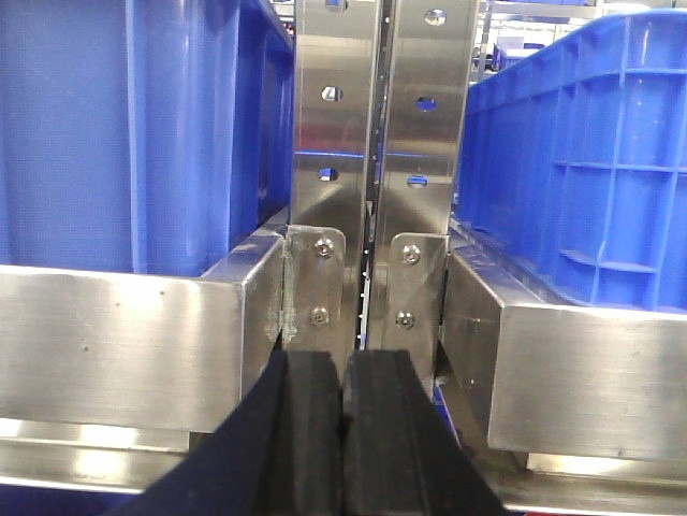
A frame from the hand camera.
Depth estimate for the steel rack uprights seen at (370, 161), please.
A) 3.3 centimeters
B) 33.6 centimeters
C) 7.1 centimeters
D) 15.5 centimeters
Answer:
B
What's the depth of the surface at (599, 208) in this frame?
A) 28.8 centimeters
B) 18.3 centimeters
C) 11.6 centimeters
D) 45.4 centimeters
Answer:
A
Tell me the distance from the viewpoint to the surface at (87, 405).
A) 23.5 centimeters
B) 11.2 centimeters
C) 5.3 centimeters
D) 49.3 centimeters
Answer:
A
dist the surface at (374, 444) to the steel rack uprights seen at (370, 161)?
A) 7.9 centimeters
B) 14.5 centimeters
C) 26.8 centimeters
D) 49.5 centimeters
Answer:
C
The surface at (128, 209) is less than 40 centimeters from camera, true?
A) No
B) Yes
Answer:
B
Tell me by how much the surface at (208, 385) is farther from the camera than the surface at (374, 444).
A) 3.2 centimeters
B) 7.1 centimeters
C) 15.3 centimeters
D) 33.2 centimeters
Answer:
C
